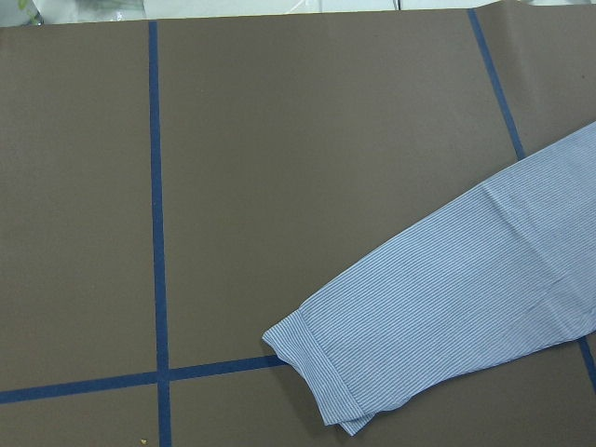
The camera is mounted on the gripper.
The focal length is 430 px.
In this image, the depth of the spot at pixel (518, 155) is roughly 49.1 centimeters.
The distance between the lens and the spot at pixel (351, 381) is 38.8 centimeters.
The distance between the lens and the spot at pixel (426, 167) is 47.6 centimeters.
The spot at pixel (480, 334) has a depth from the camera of 41.6 centimeters.
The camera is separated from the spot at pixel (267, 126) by 47.6 centimeters.
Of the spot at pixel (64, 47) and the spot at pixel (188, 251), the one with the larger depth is the spot at pixel (64, 47).
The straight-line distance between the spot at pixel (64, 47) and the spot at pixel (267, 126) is 24.8 centimeters.
